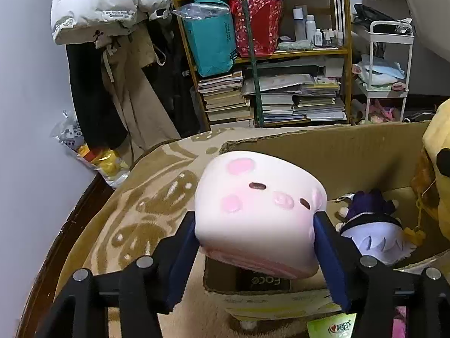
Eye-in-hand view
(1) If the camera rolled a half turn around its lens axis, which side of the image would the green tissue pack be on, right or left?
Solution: left
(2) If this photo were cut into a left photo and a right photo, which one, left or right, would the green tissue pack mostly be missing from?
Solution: left
